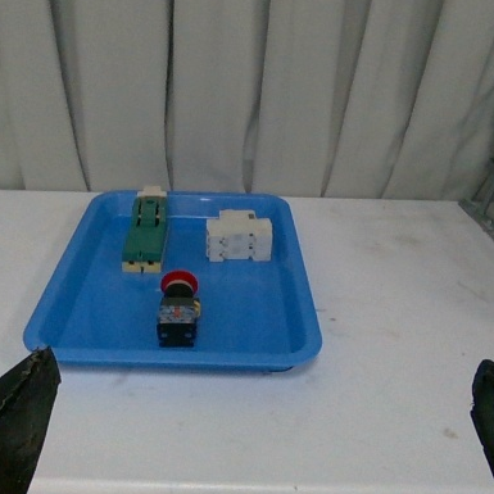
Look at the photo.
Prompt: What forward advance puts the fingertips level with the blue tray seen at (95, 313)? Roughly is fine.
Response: 35 centimeters

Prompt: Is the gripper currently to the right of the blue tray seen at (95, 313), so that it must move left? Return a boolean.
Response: true

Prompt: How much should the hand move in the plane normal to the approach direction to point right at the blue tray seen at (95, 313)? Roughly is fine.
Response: 13 centimeters to the left, 25 centimeters down

